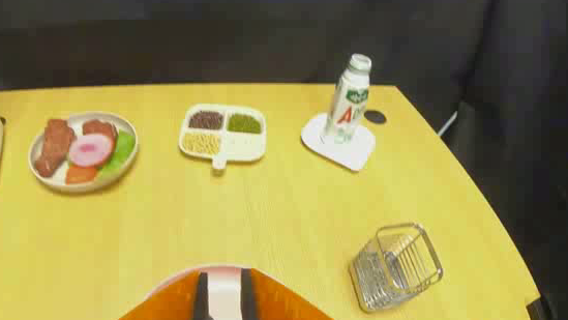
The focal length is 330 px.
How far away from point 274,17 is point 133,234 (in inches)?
22.06

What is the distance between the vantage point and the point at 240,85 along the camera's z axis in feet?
2.39

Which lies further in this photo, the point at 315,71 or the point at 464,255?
the point at 315,71

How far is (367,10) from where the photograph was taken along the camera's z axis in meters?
0.69

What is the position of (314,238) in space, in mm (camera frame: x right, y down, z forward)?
(46, 130, 470)

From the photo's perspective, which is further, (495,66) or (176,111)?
(495,66)

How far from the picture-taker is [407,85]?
0.87 metres

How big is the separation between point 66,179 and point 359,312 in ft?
1.53

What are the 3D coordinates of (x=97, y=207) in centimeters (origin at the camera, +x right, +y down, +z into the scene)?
(-25.7, 8.2, 41.2)

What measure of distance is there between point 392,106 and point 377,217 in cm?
39.1

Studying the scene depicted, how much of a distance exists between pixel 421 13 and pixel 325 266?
2.306 ft

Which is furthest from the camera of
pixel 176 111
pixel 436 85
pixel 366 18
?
pixel 436 85

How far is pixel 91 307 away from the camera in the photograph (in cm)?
30.7

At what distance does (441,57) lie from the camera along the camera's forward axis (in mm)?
819

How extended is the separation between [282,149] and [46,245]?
426mm

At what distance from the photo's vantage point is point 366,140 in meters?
0.66

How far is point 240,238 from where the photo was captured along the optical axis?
44.3cm

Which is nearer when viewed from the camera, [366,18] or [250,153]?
[250,153]

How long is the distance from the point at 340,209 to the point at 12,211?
503 mm

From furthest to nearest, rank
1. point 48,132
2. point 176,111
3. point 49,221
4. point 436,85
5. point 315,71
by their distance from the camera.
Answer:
point 436,85 → point 315,71 → point 176,111 → point 48,132 → point 49,221

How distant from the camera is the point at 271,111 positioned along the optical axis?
0.67m

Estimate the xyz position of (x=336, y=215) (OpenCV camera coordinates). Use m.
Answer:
(0.084, 0.100, 0.509)

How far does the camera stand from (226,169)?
1.746 ft
